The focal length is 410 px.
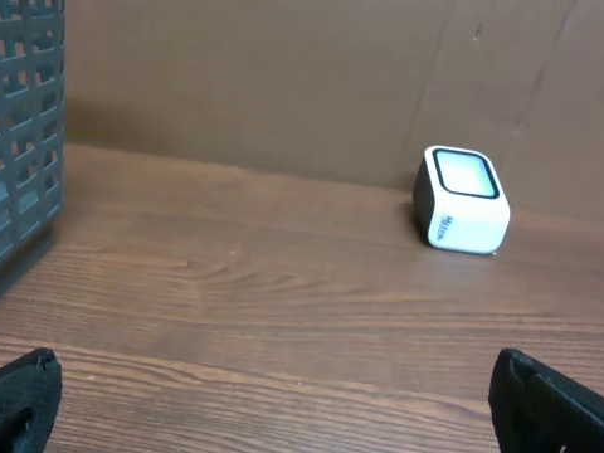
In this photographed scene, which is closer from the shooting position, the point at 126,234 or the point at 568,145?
the point at 126,234

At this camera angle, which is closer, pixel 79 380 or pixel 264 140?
pixel 79 380

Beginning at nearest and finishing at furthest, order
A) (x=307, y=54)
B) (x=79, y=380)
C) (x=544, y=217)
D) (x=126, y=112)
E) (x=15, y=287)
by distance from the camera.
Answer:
1. (x=79, y=380)
2. (x=15, y=287)
3. (x=307, y=54)
4. (x=126, y=112)
5. (x=544, y=217)

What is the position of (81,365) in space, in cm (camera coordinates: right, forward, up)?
(-15.6, 27.6, -9.9)

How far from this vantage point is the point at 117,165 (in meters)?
0.558

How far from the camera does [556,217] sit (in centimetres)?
65.0

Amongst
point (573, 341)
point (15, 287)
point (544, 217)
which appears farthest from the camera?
point (544, 217)

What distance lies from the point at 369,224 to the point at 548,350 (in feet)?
0.759

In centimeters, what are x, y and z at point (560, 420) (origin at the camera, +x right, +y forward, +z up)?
(4.3, 7.2, -3.3)

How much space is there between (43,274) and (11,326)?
0.064 metres

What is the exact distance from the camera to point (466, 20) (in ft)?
1.759

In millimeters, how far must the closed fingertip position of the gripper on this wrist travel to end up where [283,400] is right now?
209

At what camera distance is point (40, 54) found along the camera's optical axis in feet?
0.970

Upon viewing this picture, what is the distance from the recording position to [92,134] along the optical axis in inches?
24.09

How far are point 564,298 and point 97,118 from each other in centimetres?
65.6

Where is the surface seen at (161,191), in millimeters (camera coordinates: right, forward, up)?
(-181, 514, 44)

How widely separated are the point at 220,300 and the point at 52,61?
24.1 centimetres

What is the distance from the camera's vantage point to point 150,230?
0.433 metres

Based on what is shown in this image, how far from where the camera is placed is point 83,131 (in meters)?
0.610

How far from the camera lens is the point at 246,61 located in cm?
56.2

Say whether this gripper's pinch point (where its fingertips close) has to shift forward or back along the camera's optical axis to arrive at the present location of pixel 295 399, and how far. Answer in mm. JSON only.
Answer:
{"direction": "forward", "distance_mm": 192}

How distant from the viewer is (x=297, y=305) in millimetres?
374

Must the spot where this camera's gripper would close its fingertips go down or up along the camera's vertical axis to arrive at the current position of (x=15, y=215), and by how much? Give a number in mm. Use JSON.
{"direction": "up", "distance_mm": 43}

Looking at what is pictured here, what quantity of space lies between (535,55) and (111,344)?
60.4cm

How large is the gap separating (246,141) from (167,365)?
1.308ft

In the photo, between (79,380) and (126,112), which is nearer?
(79,380)

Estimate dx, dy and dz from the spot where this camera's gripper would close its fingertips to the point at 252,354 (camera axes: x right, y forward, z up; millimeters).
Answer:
(-30, 220, -65)
